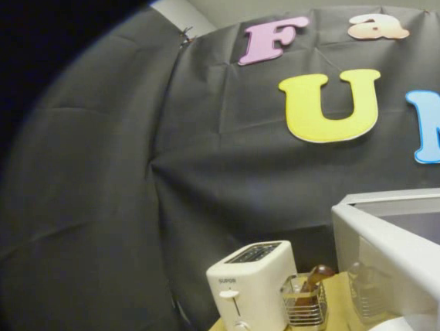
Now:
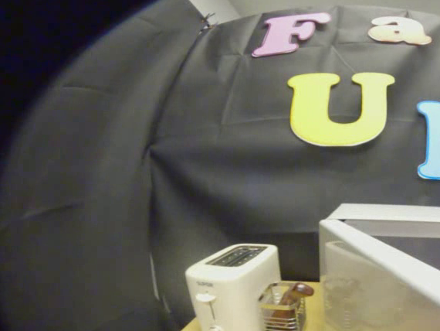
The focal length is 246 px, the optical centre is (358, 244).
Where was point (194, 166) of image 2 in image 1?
[198, 175]
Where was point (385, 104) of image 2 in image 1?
[375, 98]
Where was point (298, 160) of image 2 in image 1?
[299, 159]
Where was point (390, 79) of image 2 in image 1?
[376, 73]
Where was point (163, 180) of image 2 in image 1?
[169, 192]
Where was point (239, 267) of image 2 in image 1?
[258, 262]
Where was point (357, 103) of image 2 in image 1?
[348, 99]
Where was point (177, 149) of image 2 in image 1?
[179, 161]
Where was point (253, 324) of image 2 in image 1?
[277, 316]
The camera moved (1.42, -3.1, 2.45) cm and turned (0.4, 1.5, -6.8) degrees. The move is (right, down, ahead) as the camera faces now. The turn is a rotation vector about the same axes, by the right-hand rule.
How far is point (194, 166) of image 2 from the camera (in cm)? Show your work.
In image 1: (198, 175)
Lens distortion: too large to triangulate
Depth by eye ≈ 62.9 cm
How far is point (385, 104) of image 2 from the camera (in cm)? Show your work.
In image 1: (375, 98)
Lens distortion: too large to triangulate
Depth by eye ≈ 67.0 cm
